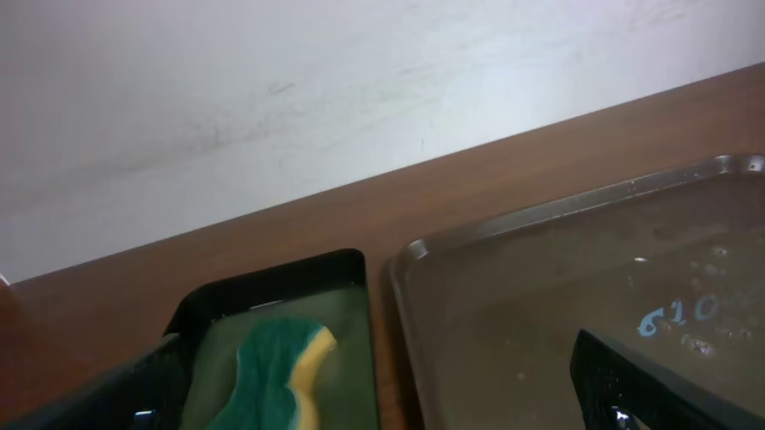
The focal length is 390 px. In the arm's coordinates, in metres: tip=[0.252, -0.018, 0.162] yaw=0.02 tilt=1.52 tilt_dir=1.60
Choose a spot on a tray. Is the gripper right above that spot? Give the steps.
Tray: pixel (562, 300)
Where the gripper would land: below the picture
Offset right in the picture ≈ 0.110 m
Offset up in the picture ≈ 0.176 m
Picture right, in the arm's axes = (cos(yaw), sin(yaw)) = (cos(0.02), sin(0.02)) = (1.000, 0.020)
Picture up, in the arm's axes = (-sin(yaw), cos(yaw)) = (-0.020, 1.000)
Move = offset right × picture right + offset up × picture up = 0.110 × (1.000, 0.020) + 0.176 × (-0.020, 1.000) = (0.106, 0.178) m
Target = tip + move = (0.252, -0.018) + (0.106, 0.178) = (0.358, 0.160) m
Distance to move = √(0.106² + 0.178²) = 0.207 m
Lined up (within 0.02 m)? 0.207 ≥ 0.02, so no
